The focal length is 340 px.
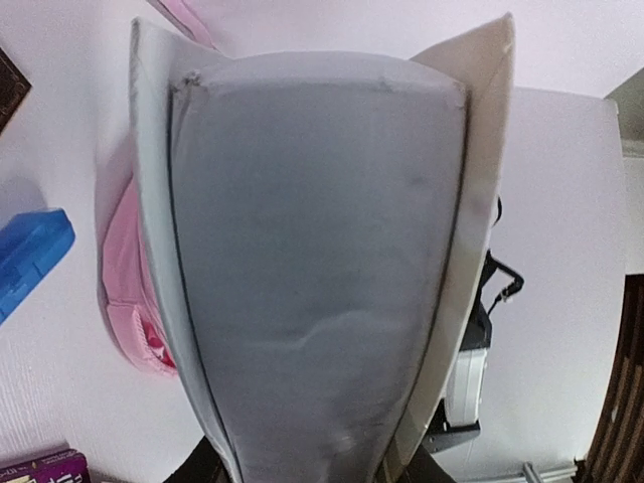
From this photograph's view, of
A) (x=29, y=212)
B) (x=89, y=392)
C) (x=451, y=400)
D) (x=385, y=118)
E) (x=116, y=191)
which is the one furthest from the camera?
(x=451, y=400)

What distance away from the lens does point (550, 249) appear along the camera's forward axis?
684 mm

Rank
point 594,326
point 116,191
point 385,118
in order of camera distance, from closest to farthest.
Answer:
point 385,118
point 116,191
point 594,326

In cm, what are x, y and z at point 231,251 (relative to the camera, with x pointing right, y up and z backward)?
(-1.5, -0.3, -6.1)

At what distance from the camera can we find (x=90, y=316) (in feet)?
0.949

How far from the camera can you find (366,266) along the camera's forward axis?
62 mm

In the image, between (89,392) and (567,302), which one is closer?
(89,392)

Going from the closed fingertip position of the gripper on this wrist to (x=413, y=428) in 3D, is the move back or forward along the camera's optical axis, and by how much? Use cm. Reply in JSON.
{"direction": "back", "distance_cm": 2.4}

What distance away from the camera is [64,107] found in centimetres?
24.9

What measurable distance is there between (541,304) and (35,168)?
0.941m

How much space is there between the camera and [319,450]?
0.075 m

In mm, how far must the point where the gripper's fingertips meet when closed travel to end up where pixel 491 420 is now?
870

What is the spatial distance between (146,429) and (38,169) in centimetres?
33.0

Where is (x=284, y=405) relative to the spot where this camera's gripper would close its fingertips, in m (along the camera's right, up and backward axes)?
(-0.007, 0.014, 0.024)

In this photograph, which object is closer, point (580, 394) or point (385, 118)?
point (385, 118)

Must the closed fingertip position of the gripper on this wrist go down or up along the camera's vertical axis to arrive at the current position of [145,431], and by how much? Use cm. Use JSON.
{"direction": "down", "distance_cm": 19.8}

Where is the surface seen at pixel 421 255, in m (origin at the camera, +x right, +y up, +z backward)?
(0.020, -0.004, -0.062)

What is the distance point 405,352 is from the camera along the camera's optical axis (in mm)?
67

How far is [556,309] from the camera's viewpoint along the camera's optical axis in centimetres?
67.8

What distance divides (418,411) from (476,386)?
19.69 inches

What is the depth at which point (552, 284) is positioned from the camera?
2.237 ft

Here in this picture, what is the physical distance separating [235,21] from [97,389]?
22.88 inches

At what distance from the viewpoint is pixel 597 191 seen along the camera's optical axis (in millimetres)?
654

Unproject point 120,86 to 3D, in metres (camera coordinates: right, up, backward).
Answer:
(-0.220, 0.170, -0.323)

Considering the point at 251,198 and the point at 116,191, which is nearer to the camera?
the point at 251,198

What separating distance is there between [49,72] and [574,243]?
996 mm

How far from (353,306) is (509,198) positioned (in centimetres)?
79.3
